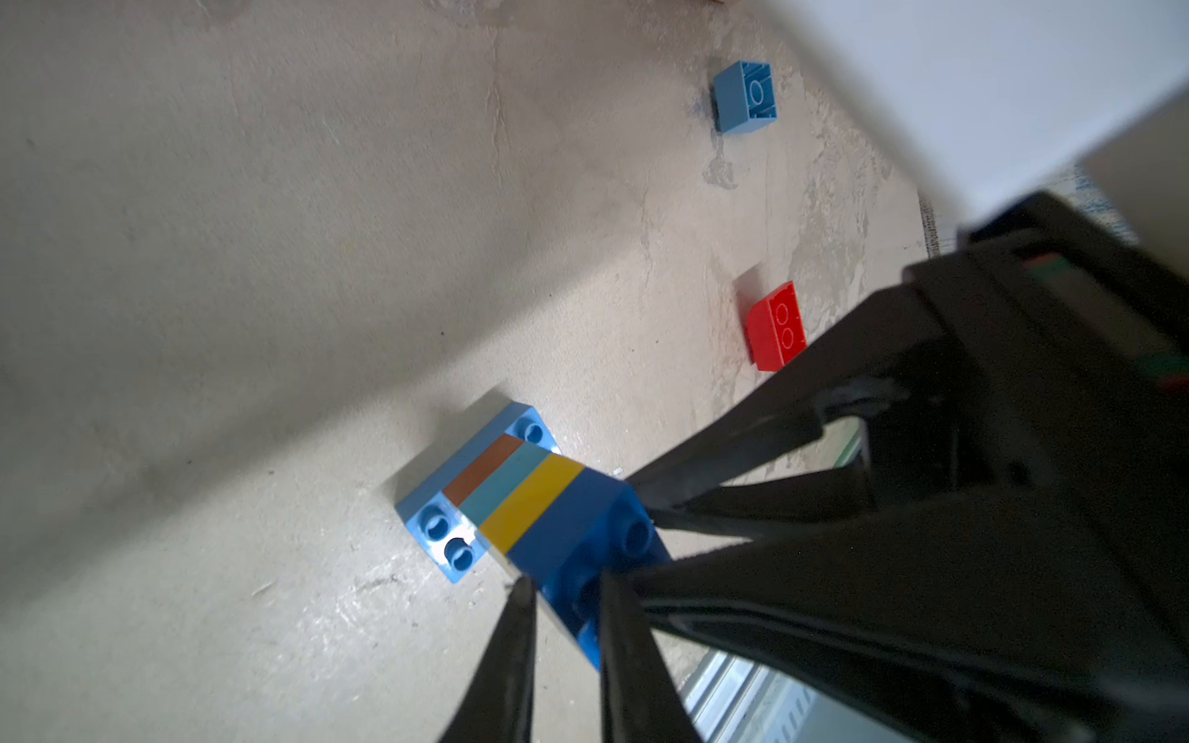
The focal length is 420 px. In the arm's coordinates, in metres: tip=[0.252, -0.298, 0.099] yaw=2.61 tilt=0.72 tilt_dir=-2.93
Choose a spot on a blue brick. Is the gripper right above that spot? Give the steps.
Blue brick: at (745, 96)
Spot straight below the gripper: (575, 595)
Error right in the image ≈ 0.157 m
Error up in the image ≈ 0.190 m
Image right, in the arm's axes = (cos(yaw), sin(yaw)) = (cos(2.61), sin(2.61)) = (-0.862, 0.507)
Image up, in the arm's axes = (-sin(yaw), cos(yaw)) = (-0.507, -0.862)
Move = error right * image right + error up * image up = 0.157 * (-0.862, 0.507) + 0.190 * (-0.507, -0.862) = (-0.232, -0.084) m
Goal = tip + move = (0.252, -0.298) + (-0.232, -0.084) = (0.020, -0.382) m
Distance to move = sqrt((-0.232)^2 + (-0.084)^2) = 0.247 m
Lined up (within 0.02 m)? 0.247 >= 0.02, so no
